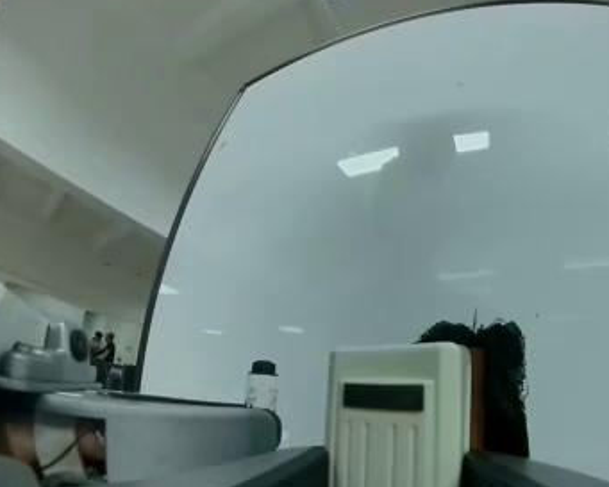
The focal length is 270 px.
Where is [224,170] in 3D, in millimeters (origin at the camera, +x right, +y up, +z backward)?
(-119, 108, -421)

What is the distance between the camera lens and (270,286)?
249mm

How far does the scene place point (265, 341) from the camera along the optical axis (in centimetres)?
22.6

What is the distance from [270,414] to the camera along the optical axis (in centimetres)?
12.0

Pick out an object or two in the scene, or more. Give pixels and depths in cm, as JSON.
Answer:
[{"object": "eraser", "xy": [399, 484], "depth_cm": 5.9}]

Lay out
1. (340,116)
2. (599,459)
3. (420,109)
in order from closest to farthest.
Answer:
(599,459) → (420,109) → (340,116)

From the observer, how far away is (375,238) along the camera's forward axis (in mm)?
204

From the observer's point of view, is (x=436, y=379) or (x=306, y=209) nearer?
(x=436, y=379)

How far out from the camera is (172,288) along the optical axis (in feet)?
1.20

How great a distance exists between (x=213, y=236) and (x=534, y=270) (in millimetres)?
336

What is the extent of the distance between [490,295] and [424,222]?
2.87 inches

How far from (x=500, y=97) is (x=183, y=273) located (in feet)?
1.32

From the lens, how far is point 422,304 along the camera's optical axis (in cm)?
15.8

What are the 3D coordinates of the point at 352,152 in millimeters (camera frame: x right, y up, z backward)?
(43, 90, -267)

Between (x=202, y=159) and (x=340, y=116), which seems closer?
(x=340, y=116)

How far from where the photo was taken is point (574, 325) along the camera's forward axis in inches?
3.73

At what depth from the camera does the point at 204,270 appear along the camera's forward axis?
33.1 cm

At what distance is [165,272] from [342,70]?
14.64 inches
